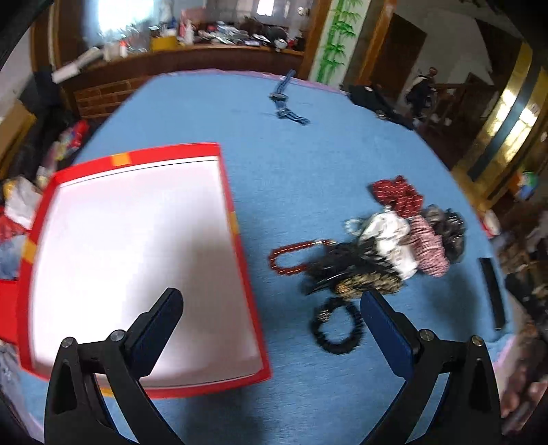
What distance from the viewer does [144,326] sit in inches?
2.70

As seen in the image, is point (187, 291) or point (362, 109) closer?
point (187, 291)

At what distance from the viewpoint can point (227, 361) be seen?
0.475ft

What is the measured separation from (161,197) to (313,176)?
20.4 centimetres

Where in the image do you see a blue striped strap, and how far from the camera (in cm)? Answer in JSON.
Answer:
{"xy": [280, 97], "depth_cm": 42.4}

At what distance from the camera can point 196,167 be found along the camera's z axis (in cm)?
25.1

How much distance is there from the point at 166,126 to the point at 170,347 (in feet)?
1.134

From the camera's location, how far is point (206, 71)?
49.8 centimetres

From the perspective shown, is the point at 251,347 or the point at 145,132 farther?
the point at 145,132

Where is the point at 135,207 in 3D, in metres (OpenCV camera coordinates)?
(-0.155, -0.025, 0.201)

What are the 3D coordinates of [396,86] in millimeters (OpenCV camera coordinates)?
(2648, -3052, 3155)

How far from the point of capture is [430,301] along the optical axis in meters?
0.209

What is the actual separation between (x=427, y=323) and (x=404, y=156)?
0.388 m

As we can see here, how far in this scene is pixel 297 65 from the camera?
25.32 inches

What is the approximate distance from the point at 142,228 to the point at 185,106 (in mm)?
311

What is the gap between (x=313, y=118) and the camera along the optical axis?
408 millimetres

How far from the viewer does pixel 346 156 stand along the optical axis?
1.127 ft

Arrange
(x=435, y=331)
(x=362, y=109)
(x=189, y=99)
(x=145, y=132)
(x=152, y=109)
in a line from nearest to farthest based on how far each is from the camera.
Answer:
(x=435, y=331)
(x=145, y=132)
(x=152, y=109)
(x=189, y=99)
(x=362, y=109)
